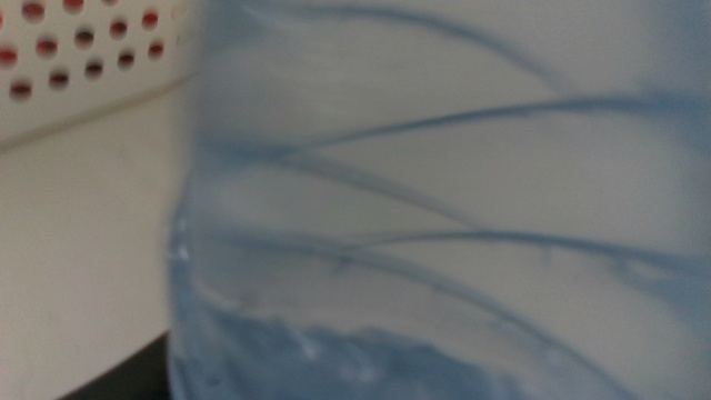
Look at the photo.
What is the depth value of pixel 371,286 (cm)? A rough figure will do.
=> Estimated at 16 cm.
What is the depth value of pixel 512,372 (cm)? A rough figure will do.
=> Estimated at 14 cm.
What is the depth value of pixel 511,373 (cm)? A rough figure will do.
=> Estimated at 13 cm.
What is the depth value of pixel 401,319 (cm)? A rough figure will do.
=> Estimated at 14 cm.
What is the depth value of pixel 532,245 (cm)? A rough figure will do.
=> Estimated at 19 cm.
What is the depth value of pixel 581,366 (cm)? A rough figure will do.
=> Estimated at 9 cm.
